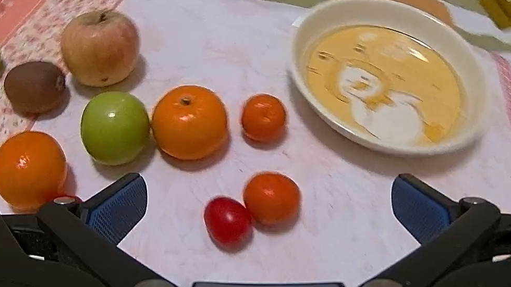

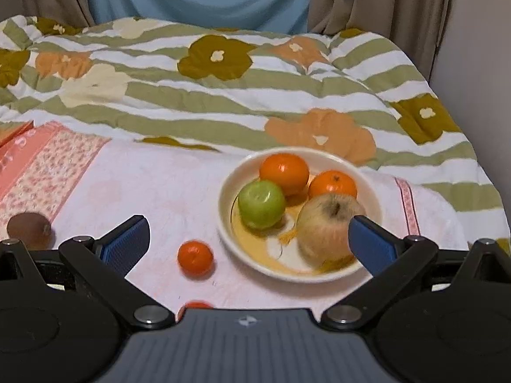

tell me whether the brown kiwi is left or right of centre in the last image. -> Left
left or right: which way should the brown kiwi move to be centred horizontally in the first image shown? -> Right
